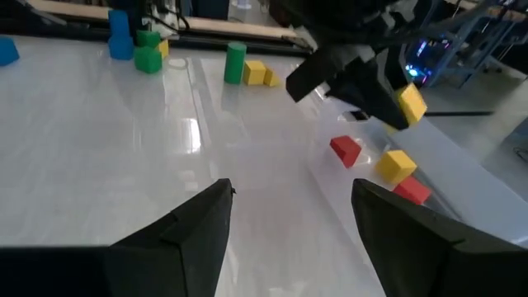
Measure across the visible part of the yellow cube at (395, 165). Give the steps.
Physical size ≈ 4.2 cm
Edges: (383, 178), (406, 155)
Size in the image = √((406 - 383)² + (178 - 155)²) = 33 px
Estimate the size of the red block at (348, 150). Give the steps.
Physical size ≈ 3.7 cm
Edges: (339, 137), (355, 160)
Size in the image = √((355 - 339)² + (160 - 137)²) = 28 px
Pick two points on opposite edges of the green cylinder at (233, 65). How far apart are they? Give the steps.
Physical size ≈ 6.9 cm
Edges: (231, 83), (237, 42)
Size in the image = √((237 - 231)² + (83 - 42)²) = 41 px
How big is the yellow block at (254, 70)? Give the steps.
Physical size ≈ 4.3 cm
Edges: (254, 60), (254, 84)
Size in the image = 84 - 60 = 24 px
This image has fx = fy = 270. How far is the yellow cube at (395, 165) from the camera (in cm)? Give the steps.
Depth = focal length · physical size / size in the image = 270 · 4.2 / 33 = 34.4 cm
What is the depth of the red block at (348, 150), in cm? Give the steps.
Depth = focal length · physical size / size in the image = 270 · 3.7 / 28 = 35.7 cm
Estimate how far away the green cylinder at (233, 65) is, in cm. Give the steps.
Depth = focal length · physical size / size in the image = 270 · 6.9 / 41 = 45.4 cm
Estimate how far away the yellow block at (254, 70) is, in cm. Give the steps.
Depth = focal length · physical size / size in the image = 270 · 4.3 / 24 = 48.4 cm
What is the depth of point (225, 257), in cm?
24.0
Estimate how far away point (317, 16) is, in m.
0.24
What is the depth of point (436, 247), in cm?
6.1
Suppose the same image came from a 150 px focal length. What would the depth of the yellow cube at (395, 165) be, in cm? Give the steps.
Depth = focal length · physical size / size in the image = 150 · 4.2 / 33 = 19.1 cm
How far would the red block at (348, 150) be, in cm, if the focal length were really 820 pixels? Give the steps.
Depth = focal length · physical size / size in the image = 820 · 3.7 / 28 = 108.4 cm
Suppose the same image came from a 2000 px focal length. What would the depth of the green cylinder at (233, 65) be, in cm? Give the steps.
Depth = focal length · physical size / size in the image = 2000 · 6.9 / 41 = 336.6 cm
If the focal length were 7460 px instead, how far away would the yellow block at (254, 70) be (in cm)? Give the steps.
Depth = focal length · physical size / size in the image = 7460 · 4.3 / 24 = 1336.6 cm
